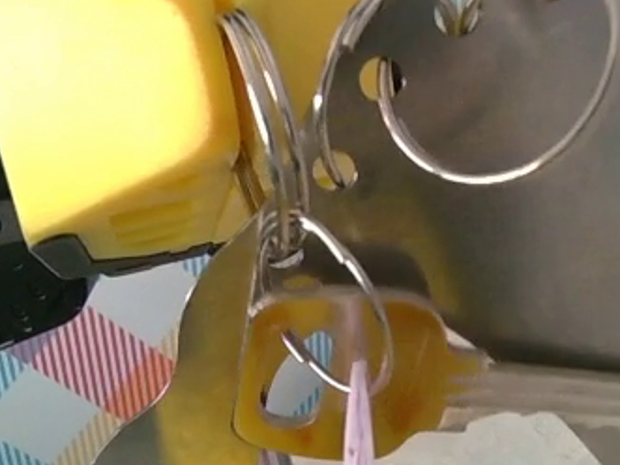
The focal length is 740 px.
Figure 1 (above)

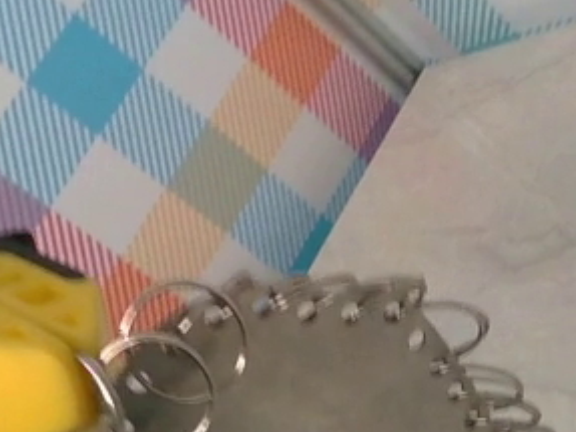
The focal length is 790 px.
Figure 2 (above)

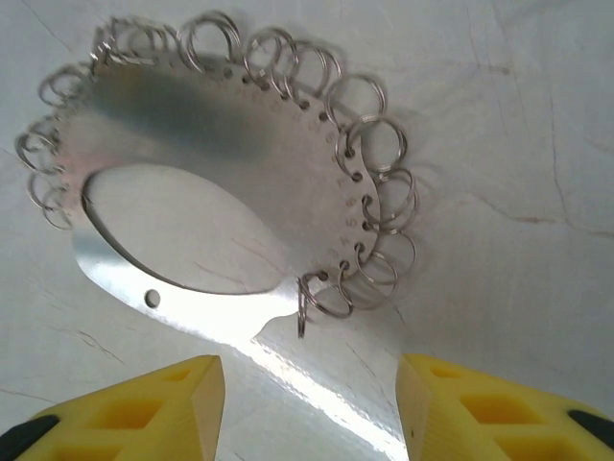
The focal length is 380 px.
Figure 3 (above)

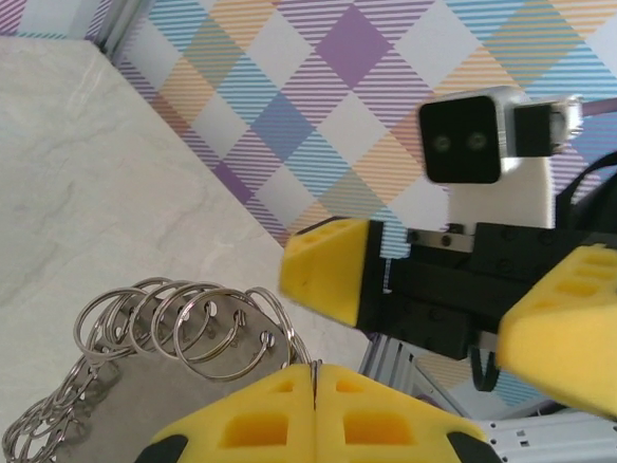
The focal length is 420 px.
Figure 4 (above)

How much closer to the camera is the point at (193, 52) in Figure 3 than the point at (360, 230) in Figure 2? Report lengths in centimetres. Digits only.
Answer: 63.0
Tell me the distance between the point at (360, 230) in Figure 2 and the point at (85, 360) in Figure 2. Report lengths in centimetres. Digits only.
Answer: 67.6
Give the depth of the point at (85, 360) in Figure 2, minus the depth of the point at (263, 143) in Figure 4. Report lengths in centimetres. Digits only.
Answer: -60.6
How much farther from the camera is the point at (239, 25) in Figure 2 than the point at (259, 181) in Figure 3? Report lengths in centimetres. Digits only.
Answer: 71.1
